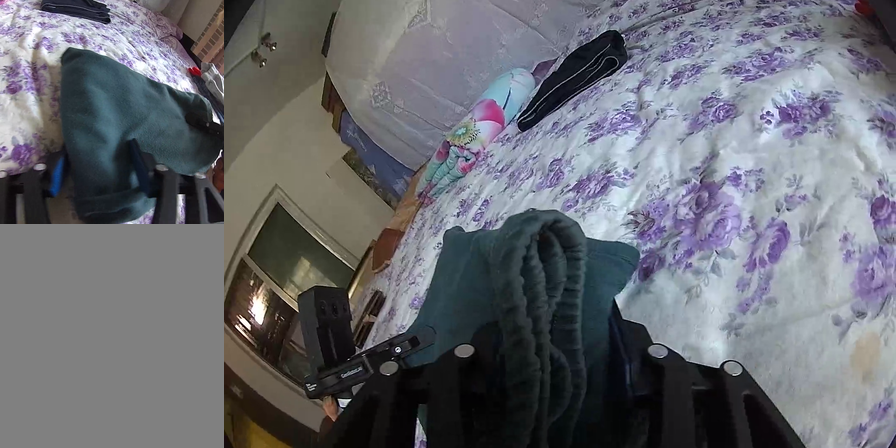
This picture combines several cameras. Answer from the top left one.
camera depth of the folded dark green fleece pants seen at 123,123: 0.13 metres.
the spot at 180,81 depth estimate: 0.36 metres.
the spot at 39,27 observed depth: 0.21 metres.
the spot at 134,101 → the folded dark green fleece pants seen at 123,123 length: 0.03 metres.
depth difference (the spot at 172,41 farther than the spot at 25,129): 0.63 metres.
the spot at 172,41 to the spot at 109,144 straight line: 0.88 metres.
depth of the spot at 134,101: 0.14 metres.
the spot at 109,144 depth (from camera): 0.11 metres.
